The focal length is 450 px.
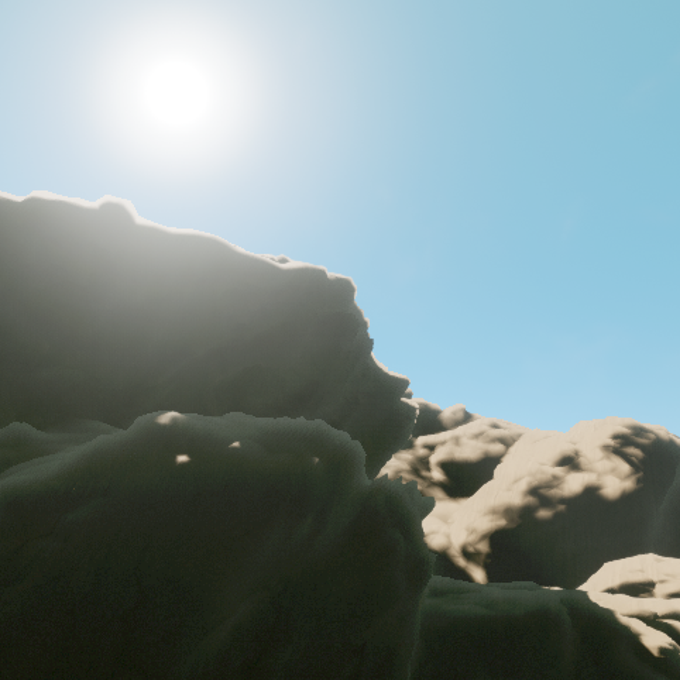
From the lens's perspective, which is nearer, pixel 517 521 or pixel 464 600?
pixel 464 600

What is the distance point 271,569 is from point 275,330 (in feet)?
71.0

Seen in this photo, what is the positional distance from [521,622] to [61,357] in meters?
30.5

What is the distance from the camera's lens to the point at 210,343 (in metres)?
32.3

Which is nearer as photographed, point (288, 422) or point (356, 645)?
point (356, 645)

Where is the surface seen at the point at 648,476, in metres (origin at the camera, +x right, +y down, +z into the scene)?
(51.29, 22.76, 71.99)

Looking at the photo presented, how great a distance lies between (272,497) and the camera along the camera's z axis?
524 inches

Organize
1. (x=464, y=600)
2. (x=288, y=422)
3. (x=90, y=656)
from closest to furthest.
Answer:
1. (x=90, y=656)
2. (x=288, y=422)
3. (x=464, y=600)

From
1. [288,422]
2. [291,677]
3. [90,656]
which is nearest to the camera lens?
[90,656]

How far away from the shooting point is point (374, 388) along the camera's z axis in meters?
49.1

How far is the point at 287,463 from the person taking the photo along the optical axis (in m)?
14.4

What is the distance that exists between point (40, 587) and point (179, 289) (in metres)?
25.6

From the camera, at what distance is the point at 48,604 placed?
398 inches

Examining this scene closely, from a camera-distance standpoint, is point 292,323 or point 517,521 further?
point 517,521

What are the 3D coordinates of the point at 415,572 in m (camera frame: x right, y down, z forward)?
(2.86, 8.74, 16.58)

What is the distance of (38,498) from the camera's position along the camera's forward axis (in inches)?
477

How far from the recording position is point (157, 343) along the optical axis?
3216cm

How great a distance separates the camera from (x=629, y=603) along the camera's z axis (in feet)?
78.1

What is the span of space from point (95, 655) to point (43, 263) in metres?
29.1

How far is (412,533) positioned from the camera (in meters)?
18.1

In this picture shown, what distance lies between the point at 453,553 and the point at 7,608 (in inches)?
2814

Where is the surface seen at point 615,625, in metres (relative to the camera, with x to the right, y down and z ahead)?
(12.80, 13.28, 19.96)

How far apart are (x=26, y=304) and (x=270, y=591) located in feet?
84.8
